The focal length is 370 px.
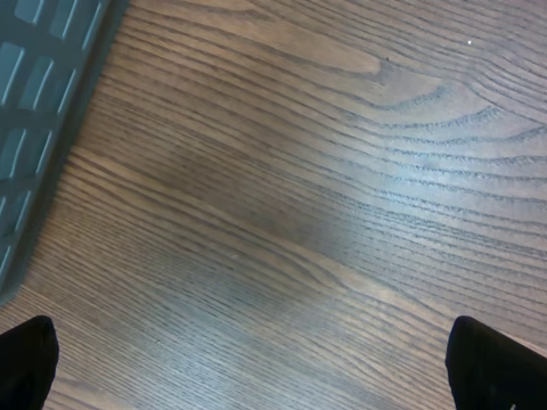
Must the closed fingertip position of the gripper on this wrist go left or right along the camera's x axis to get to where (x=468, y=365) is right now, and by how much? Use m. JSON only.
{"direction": "right", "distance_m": 0.048}

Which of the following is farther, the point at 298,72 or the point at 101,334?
the point at 101,334

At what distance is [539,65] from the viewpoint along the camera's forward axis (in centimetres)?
22.2

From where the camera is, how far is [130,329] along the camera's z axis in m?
0.257

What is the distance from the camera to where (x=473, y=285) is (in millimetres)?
239

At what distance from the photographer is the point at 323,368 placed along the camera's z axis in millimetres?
251

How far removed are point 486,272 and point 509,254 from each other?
0.018 metres

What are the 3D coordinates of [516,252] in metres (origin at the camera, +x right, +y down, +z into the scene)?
(0.148, 0.029, 0.235)

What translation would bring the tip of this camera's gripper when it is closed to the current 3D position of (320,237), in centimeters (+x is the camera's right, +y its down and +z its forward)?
(3.8, -1.3, 14.6)

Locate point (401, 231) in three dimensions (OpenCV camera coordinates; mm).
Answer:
(80, 17, 237)

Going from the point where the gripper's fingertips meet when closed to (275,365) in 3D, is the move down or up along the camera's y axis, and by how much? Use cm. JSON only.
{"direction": "down", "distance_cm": 7.6}

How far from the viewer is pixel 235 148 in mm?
238

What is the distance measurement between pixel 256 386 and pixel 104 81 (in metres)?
0.233

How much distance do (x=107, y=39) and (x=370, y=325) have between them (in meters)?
0.249

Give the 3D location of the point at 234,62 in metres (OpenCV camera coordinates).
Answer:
(-0.025, -0.090, 0.231)

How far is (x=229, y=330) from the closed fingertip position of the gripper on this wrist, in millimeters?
168

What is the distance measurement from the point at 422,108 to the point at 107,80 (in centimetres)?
20.0

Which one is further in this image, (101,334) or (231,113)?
(101,334)

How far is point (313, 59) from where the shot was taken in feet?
0.750

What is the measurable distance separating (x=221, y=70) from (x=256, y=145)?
52 millimetres

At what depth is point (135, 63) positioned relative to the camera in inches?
9.24

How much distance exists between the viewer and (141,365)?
10.23 inches

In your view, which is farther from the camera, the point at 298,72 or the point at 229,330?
the point at 229,330

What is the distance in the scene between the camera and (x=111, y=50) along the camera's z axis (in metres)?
0.235

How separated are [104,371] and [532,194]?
309 millimetres
